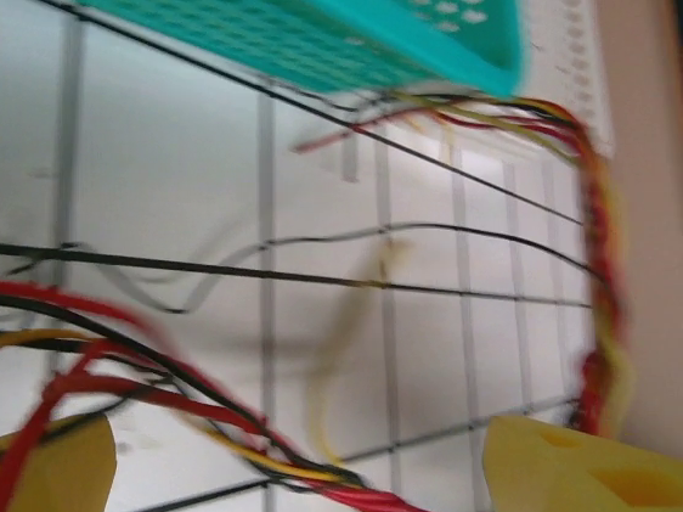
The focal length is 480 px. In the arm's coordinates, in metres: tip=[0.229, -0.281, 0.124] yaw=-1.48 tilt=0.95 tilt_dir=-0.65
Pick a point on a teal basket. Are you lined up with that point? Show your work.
Teal basket: at (325, 29)
Where the gripper would land if lowered vertically: (79, 397)
Error right in the image: about 0.055 m
Error up in the image: about 0.140 m
Image right, in the arm's axes = (cos(yaw), sin(yaw)) = (cos(-1.48), sin(-1.48)) = (0.091, -0.996)
Image up, in the arm's axes = (-sin(yaw), cos(yaw)) = (0.996, 0.091)
Move = error right * image right + error up * image up = 0.055 * (0.091, -0.996) + 0.140 * (0.996, 0.091) = (0.144, -0.042) m
Goal = tip + move = (0.229, -0.281) + (0.144, -0.042) = (0.373, -0.323) m
Distance to move = sqrt(0.144^2 + (-0.042)^2) = 0.150 m
Lined up (within 0.02 m)? 0.150 >= 0.02, so no
